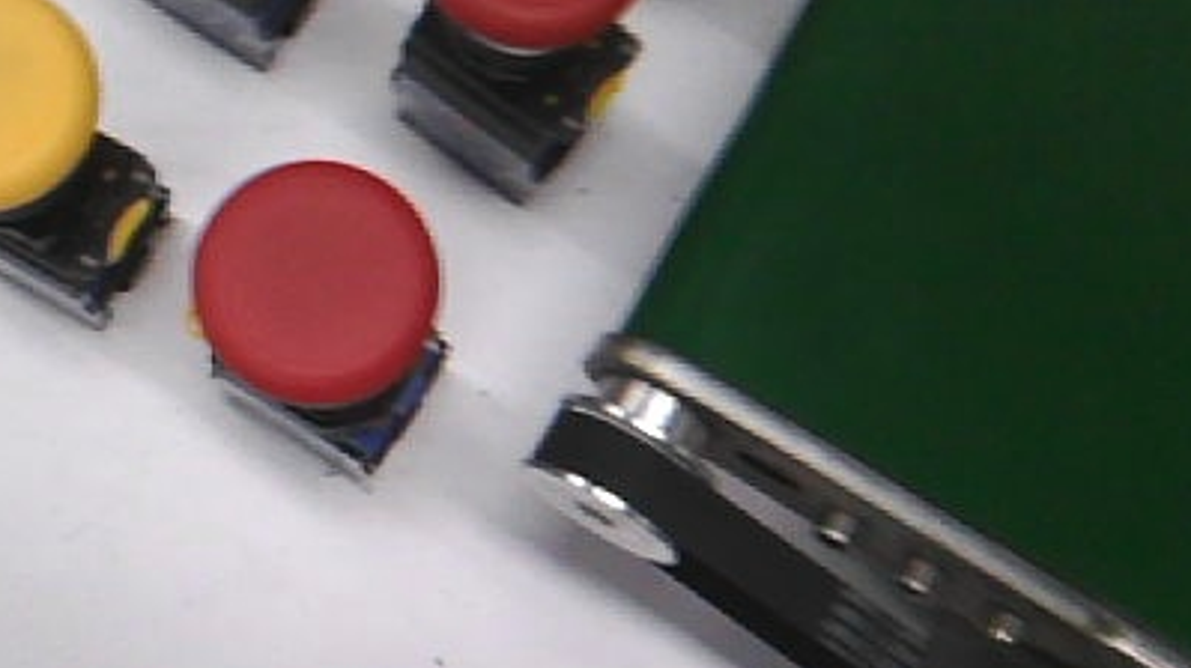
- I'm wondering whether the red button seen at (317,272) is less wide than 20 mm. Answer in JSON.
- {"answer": false}
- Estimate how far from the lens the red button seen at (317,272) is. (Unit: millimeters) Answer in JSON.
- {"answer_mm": 220}
